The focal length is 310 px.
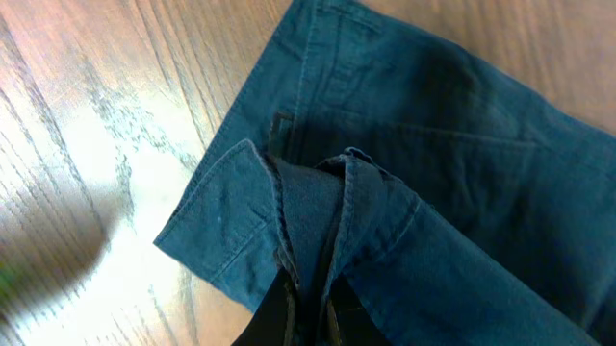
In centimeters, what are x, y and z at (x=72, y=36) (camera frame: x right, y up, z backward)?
(-13.9, 8.1, -18.1)

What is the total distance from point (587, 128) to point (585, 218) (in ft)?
0.225

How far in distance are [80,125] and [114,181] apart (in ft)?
0.127

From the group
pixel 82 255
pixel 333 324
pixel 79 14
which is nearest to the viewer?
pixel 333 324

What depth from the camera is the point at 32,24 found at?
0.177 meters

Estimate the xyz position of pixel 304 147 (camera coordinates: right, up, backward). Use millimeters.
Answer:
(-4, 17, -206)

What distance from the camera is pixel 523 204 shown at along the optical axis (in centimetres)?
22.9

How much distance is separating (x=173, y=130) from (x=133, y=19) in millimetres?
68

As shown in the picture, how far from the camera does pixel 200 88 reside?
0.641 feet

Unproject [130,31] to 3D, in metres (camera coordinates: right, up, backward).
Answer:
(-0.107, 0.085, -0.185)

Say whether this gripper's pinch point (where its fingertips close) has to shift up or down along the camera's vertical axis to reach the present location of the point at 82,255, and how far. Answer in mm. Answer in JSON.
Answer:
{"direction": "down", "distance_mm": 20}

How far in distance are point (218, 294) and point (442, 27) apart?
9.47 inches

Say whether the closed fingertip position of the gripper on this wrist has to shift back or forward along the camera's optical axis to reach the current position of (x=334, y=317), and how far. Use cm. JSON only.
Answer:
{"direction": "back", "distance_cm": 2.9}

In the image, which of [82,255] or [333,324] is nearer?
[333,324]

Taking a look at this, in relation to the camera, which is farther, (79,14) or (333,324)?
(79,14)

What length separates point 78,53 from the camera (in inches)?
7.19

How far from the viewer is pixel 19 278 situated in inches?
7.84

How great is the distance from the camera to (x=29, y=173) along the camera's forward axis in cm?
19.0

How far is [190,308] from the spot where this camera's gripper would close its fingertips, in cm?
16.1

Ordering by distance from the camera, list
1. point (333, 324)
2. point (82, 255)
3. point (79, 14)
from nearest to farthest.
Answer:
point (333, 324), point (79, 14), point (82, 255)

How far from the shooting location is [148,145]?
197mm

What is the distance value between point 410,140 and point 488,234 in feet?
0.305

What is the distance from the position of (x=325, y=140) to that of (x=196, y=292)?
0.138 m

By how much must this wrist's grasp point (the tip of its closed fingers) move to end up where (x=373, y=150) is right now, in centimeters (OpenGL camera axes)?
(4.4, 4.9, -11.7)

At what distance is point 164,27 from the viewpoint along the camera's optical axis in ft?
0.613

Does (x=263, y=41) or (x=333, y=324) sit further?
(x=263, y=41)

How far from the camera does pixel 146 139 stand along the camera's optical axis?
0.196m
